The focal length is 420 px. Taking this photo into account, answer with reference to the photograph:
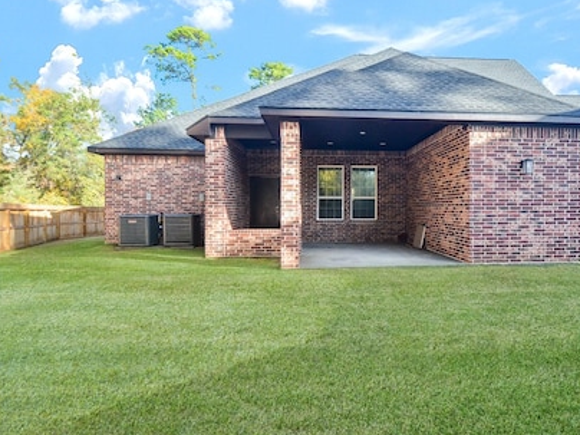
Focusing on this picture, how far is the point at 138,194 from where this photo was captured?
13.8 metres

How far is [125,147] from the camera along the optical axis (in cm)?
1362

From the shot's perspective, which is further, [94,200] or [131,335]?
[94,200]

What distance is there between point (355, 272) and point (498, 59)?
11.7 m

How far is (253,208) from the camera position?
14.1 m

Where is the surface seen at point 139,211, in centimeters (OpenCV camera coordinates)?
(-450, -22, 1389)

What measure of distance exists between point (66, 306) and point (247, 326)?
8.61 feet

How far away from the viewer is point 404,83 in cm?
889

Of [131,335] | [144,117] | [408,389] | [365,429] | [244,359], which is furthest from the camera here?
[144,117]

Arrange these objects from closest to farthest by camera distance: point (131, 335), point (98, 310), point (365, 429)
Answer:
1. point (365, 429)
2. point (131, 335)
3. point (98, 310)

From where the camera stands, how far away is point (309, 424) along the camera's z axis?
101 inches

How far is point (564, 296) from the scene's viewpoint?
531 centimetres

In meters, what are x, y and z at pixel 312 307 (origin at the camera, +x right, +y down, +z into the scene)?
(0.30, 1.10, 5.24)

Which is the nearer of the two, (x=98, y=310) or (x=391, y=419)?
(x=391, y=419)

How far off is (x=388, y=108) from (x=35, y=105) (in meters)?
23.3

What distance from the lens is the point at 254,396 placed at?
2.97m

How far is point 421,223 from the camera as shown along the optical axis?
11460 millimetres

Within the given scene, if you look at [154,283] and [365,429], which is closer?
[365,429]

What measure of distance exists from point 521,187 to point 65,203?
23999mm

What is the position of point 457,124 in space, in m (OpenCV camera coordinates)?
(3.53, -1.98, 8.41)

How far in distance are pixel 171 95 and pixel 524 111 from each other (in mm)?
29239

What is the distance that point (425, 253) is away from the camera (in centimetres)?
1020

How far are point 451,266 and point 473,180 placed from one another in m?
1.80
